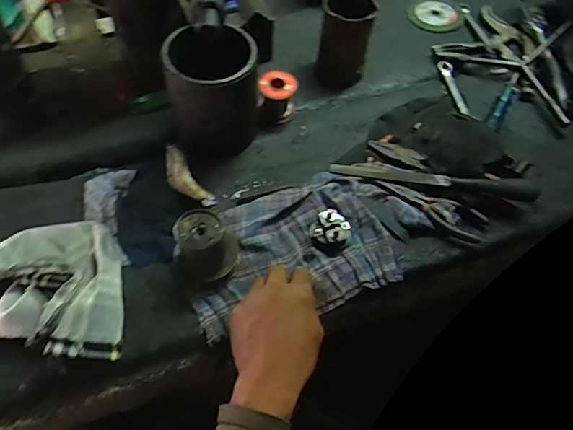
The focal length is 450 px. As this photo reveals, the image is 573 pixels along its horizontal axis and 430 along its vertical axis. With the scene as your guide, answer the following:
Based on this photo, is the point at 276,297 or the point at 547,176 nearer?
the point at 276,297

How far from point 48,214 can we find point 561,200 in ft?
2.172

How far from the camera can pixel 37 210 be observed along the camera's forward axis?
56.0cm

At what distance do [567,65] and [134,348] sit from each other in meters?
0.737

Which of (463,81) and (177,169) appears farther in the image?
(463,81)

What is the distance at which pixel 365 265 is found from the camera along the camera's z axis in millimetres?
526

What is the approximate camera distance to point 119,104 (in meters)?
0.676

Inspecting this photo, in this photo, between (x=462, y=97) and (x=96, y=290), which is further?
(x=462, y=97)

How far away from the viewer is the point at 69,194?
576 millimetres

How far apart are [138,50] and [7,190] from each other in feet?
0.820

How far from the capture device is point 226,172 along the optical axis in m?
0.610

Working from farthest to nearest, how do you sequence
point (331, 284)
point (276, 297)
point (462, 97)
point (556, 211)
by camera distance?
point (462, 97)
point (556, 211)
point (331, 284)
point (276, 297)

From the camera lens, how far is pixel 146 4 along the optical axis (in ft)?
1.787

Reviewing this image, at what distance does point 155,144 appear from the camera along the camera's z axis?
60.7 cm

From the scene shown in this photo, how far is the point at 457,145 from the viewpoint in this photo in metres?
0.597

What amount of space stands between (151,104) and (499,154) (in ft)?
1.566

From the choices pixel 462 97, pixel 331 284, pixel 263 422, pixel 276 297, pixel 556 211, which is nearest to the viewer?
pixel 263 422

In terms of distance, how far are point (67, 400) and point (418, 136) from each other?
0.546 metres

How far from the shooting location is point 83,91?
67.8 cm

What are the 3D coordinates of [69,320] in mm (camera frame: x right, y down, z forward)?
(-201, 98, 416)

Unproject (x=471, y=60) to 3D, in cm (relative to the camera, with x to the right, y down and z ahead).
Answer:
(30.3, -25.2, 73.5)

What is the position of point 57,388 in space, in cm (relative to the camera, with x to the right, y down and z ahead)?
(-23.1, 17.5, 45.3)

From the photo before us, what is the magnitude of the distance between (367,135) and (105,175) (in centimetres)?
35.7
